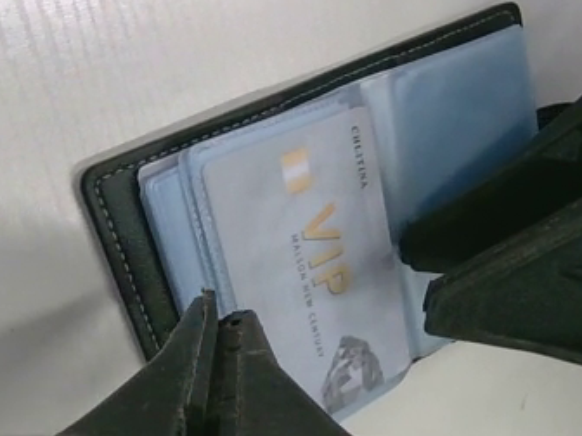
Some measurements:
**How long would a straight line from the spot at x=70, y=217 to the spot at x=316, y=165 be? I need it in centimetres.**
6.7 cm

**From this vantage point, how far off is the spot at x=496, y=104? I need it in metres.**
0.225 m

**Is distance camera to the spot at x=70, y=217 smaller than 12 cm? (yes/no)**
no

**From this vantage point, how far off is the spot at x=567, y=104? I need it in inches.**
9.9 in

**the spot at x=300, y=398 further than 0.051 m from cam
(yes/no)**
yes

